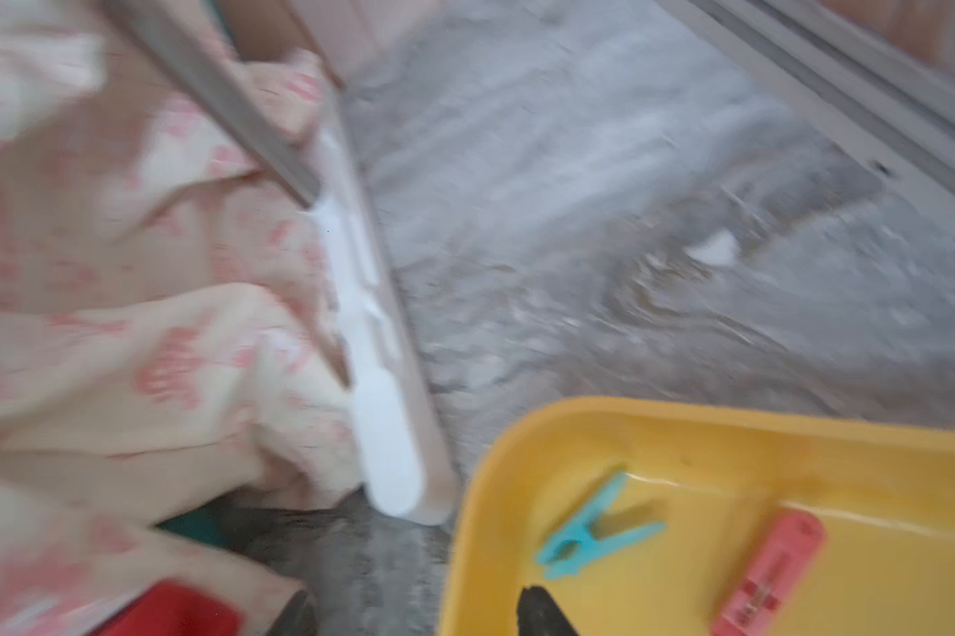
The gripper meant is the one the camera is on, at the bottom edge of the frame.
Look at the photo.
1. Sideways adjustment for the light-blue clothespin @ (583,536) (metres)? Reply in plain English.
Compared with the fingertips, the light-blue clothespin @ (583,536) sits off to the side by 0.073 m right.
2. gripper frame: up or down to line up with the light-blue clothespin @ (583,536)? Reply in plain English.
For pointing at the light-blue clothespin @ (583,536), the required vertical shift in the tool frame is down.
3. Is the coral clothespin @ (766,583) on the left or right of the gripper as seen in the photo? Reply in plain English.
To grasp the coral clothespin @ (766,583), the jaws have to slide right.
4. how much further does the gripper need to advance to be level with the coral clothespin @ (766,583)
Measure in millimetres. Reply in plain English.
The along-axis distance from the fingertips to the coral clothespin @ (766,583) works out to 62 mm.
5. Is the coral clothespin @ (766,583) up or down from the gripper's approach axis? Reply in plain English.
For pointing at the coral clothespin @ (766,583), the required vertical shift in the gripper's own frame is down.
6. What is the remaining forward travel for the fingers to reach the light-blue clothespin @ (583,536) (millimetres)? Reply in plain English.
In the gripper's forward direction, the gap from the tips to the light-blue clothespin @ (583,536) measures 94 mm.
